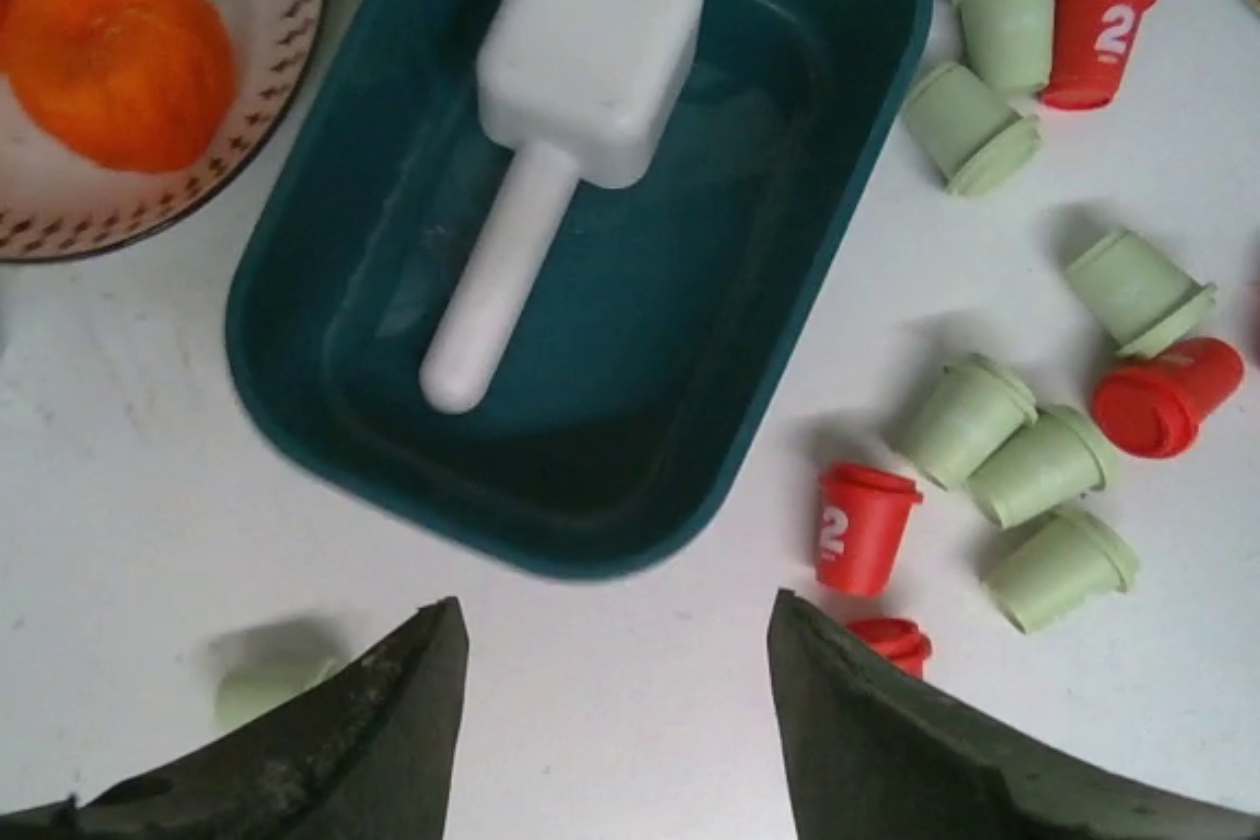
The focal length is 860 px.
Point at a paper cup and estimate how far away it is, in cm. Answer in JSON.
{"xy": [1077, 560], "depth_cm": 29.1}
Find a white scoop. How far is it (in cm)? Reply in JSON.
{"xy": [590, 44], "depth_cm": 27.7}
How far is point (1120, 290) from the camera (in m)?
0.30
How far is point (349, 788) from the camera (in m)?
0.08
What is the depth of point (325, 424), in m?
0.30
